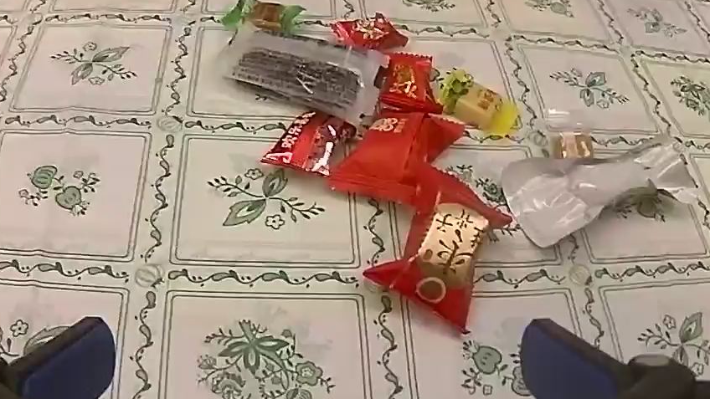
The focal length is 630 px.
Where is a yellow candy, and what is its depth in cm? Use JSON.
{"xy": [479, 101], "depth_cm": 33.9}
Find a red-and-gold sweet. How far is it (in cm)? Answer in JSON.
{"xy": [441, 267], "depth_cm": 25.6}
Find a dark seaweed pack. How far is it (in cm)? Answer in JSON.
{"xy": [299, 74], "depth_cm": 32.5}
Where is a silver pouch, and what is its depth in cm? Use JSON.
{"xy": [579, 187], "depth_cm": 29.9}
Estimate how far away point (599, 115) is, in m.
0.359
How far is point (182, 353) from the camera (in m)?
0.247
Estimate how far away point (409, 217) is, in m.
0.301
